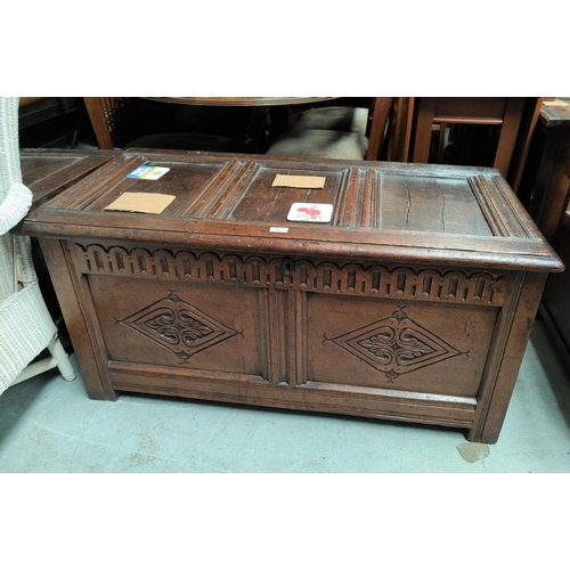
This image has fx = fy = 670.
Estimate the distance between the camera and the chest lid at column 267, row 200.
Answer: roughly 1.58 meters
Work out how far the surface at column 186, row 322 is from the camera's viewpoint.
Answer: roughly 1.61 meters
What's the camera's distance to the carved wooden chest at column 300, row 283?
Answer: roughly 1.48 meters
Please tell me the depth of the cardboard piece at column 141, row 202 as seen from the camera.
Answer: roughly 1.56 meters
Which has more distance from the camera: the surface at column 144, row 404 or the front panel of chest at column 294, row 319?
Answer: the surface at column 144, row 404
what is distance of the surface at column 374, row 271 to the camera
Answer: roughly 1.44 meters
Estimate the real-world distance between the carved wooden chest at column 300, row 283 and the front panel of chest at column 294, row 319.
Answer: roughly 0.11 meters
